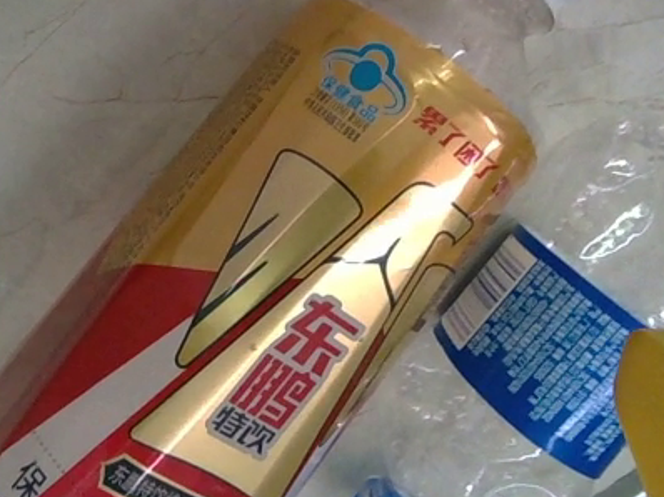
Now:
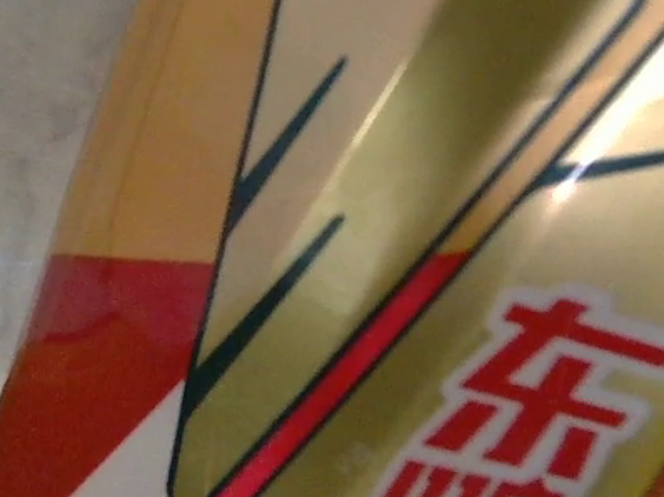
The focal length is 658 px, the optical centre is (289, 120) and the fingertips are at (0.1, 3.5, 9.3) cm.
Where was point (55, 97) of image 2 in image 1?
[81, 194]
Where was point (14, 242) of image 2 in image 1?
[19, 275]
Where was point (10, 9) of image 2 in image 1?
[76, 141]
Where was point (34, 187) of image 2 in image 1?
[47, 244]
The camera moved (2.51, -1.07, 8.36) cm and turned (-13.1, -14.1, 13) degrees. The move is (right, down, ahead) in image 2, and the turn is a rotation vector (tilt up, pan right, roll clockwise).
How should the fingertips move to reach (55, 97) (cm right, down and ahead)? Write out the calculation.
In image 1: (81, 194)
Lens distortion: small
With the camera's turn undone = (81, 194) rotated by (13.1, 14.1, -13) degrees = (253, 68)
Disparity in x = 253 - 55 = 198 px
Pixels from centre = 253 - 289 = -36 px
Depth = (focal length × move right - pixels from centre × move ahead) / disparity = (658 × 2.51 - (-36) × 8.36) / 198 = (1651.58 - (-300.96)) / 198 = 1952.54 / 198 = 9.9 cm
Right of the camera = (x - centre x) × depth / focal length = (55 - 289) × 9.9 / 658 = -3.5 cm
Down from the camera = (y - centre y) × depth / focal length = (97 - 120) × 9.9 / 658 = -0.3 cm
From the fingertips = (right, down, depth) - fingertips = (-3.5, -0.3, 9.9) - (0.1, 3.5, 9.3) = (-3.6, -3.8, 0.6) cm
Is that point where the fingertips would close? no
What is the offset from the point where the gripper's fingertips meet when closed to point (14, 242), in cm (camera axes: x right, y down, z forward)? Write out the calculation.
In image 1: (19, 275)
Lens distortion: small
With the camera's turn undone = (19, 275) rotated by (13.1, 14.1, -13) degrees = (220, 152)
Disparity in x = 220 - 14 = 206 px
Pixels from centre = 220 - 289 = -69 px
Depth = (focal length × move right - pixels from centre × move ahead) / disparity = (658 × 2.51 - (-69) × 8.36) / 206 = (1651.58 - (-576.84)) / 206 = 2228.42 / 206 = 10.8 cm
Right of the camera = (x - centre x) × depth / focal length = (14 - 289) × 10.8 / 658 = -4.5 cm
Down from the camera = (y - centre y) × depth / focal length = (242 - 120) × 10.8 / 658 = 2.0 cm
From the fingertips = (right, down, depth) - fingertips = (-4.5, 2.0, 10.8) - (0.1, 3.5, 9.3) = (-4.6, -1.5, 1.5) cm
Is that point where the fingertips would close? no
